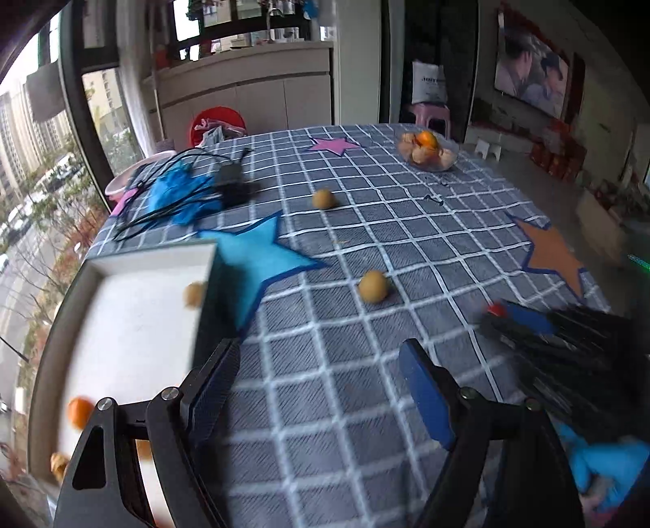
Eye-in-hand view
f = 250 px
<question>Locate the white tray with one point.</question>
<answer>(134, 325)</answer>
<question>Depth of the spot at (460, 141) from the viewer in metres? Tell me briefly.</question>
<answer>1.834 meters.</answer>
